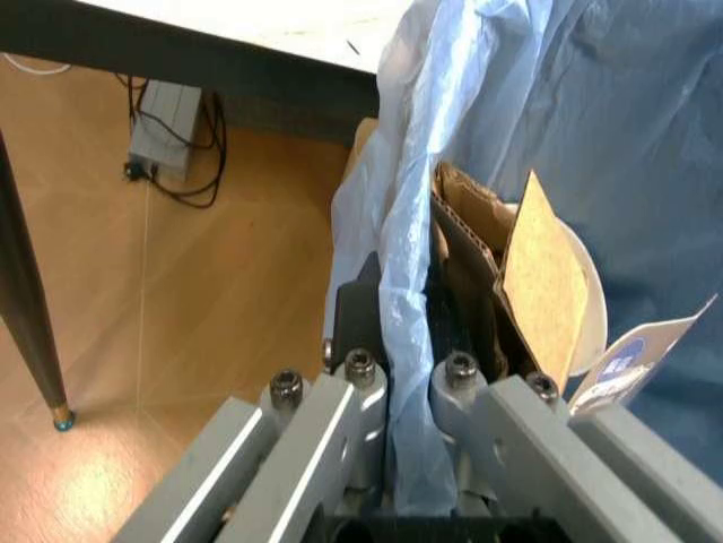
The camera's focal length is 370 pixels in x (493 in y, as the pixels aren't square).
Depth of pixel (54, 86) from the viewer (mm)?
~924mm
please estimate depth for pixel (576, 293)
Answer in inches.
~4.2in
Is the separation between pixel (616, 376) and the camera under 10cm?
nope
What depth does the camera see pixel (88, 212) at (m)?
~0.853m
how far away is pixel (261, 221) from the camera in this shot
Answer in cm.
~101.4cm
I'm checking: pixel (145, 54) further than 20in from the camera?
nope
